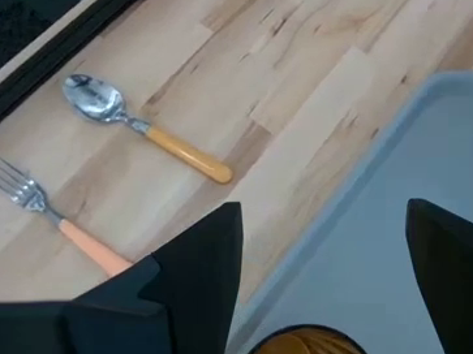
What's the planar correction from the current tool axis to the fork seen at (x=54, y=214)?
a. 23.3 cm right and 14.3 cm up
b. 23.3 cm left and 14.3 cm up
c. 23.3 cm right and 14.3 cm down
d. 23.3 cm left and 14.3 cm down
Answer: d. 23.3 cm left and 14.3 cm down
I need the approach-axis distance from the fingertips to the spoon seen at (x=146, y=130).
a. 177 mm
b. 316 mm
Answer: b. 316 mm
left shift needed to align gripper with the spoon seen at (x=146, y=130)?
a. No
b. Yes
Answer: b. Yes
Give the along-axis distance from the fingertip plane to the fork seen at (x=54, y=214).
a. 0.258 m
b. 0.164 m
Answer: a. 0.258 m
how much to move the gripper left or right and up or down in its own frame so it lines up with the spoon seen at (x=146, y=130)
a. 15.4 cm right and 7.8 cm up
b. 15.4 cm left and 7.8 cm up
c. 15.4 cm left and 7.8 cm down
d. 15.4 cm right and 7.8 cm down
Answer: c. 15.4 cm left and 7.8 cm down
